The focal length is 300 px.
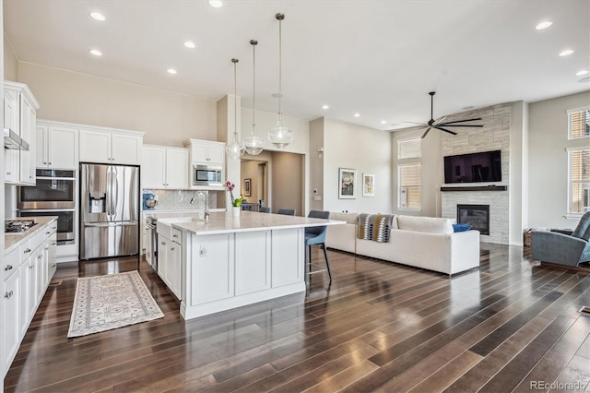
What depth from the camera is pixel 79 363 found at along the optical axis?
2.16 m

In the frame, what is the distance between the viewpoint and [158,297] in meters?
3.46

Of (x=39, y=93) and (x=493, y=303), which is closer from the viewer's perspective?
(x=493, y=303)

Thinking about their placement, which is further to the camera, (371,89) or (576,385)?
(371,89)

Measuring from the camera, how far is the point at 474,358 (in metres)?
2.25

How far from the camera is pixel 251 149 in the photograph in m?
4.66

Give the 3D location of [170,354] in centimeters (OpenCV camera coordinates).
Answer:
(-95, 120, 228)

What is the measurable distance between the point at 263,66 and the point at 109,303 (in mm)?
4247

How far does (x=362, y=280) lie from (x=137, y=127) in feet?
17.4

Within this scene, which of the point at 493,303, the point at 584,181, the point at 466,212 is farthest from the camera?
the point at 466,212

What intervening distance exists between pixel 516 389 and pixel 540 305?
187 centimetres

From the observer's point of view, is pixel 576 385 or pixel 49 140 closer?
pixel 576 385

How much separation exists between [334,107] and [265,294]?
5591mm

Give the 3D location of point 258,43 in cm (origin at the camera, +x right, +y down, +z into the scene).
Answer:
(-54, -227, 444)

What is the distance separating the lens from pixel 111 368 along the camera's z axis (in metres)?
2.10

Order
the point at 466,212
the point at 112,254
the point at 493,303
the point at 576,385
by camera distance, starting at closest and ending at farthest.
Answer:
the point at 576,385 < the point at 493,303 < the point at 112,254 < the point at 466,212

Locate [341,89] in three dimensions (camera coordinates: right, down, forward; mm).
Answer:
(998, -2282, 6406)

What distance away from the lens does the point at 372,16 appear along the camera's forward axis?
3754 mm

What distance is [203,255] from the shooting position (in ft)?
9.71

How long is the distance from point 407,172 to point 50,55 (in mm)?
9504

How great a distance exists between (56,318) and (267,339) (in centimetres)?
211

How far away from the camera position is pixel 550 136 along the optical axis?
7004 mm

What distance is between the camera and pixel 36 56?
16.2ft
